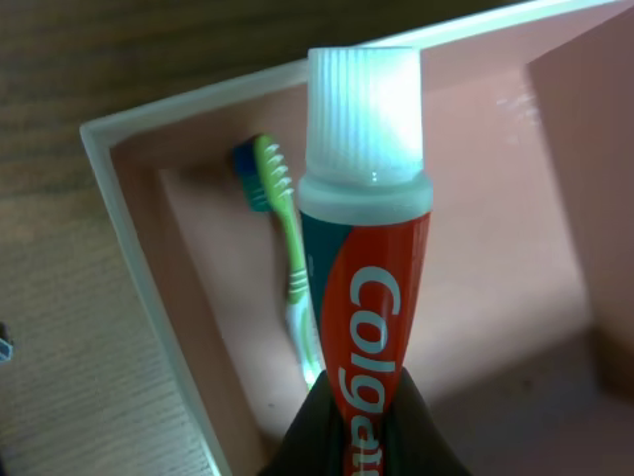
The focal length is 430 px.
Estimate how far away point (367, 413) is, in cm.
7.3
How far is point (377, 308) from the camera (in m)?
0.066
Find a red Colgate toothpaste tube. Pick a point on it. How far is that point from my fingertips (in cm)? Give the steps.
Where the fingertips would meet: at (348, 390), depth ≈ 9.5 cm
Red Colgate toothpaste tube: at (365, 185), depth ≈ 6.1 cm
Forward = object depth − fingertip depth = 6.1 − 9.5 = -3.4 cm
Right of the fingertips ≈ 0.3 cm
Down from the fingertips ≈ -4.1 cm
Straight-line distance = √(forward² + right² + down²) = √((-3.4)² + 0.3² + (-4.1)²) = 5.3 cm
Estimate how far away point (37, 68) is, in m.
0.168
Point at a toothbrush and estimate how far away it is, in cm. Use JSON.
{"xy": [262, 171], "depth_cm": 16.8}
